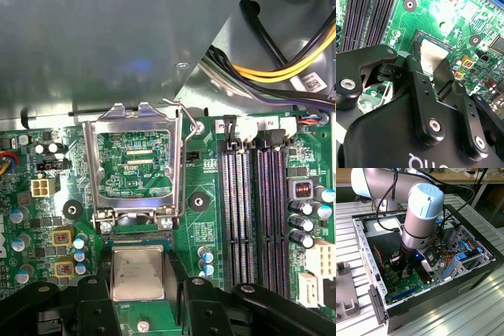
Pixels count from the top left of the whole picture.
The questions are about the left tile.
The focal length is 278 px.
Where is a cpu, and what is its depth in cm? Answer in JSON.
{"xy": [137, 273], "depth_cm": 16.0}
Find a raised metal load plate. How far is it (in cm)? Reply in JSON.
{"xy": [130, 164], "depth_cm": 16.5}
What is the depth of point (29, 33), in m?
0.064
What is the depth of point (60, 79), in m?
0.100
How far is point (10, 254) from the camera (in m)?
0.168
